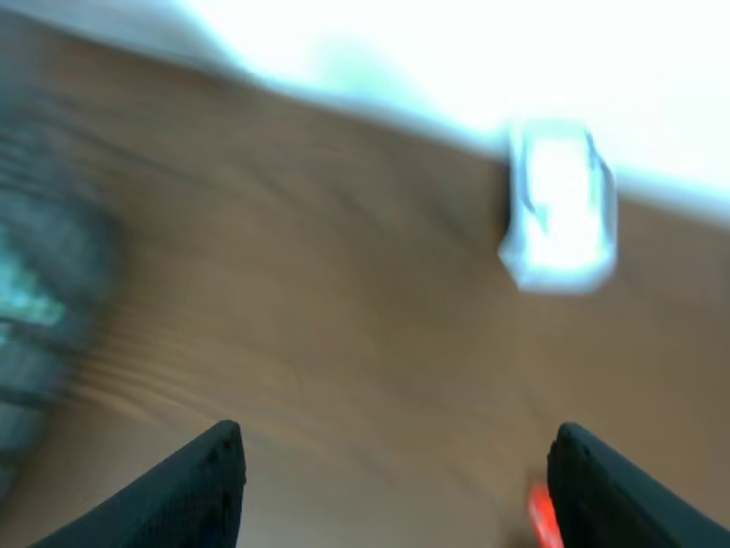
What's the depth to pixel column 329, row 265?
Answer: approximately 47.2 cm
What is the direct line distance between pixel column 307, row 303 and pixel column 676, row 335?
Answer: approximately 38.0 cm
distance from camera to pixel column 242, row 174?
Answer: approximately 49.7 cm
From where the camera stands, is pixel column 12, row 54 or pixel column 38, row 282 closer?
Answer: pixel column 38, row 282
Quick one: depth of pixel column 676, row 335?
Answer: approximately 49.5 cm
